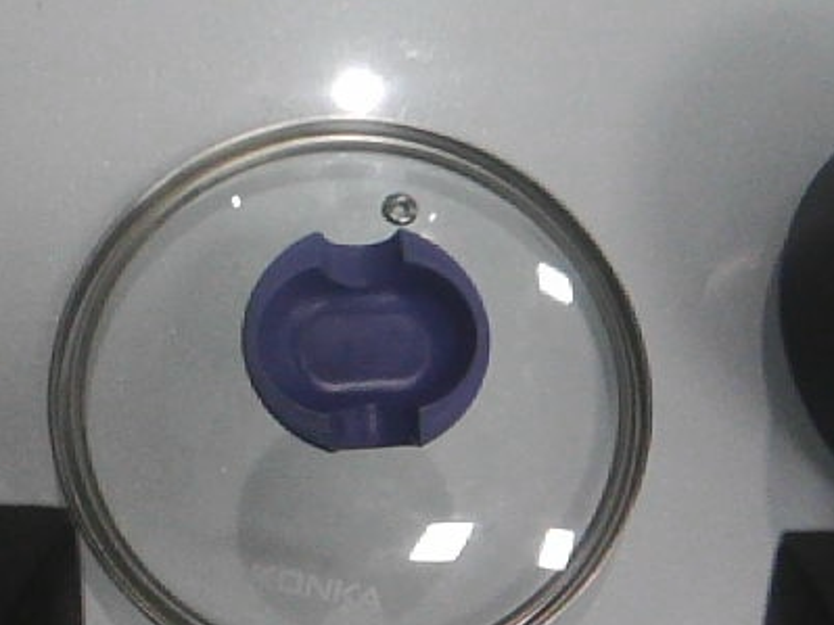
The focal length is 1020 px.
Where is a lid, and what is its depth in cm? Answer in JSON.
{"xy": [352, 389], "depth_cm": 25.4}
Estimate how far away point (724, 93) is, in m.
0.349
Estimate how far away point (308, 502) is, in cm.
29.7
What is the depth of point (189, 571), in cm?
28.8
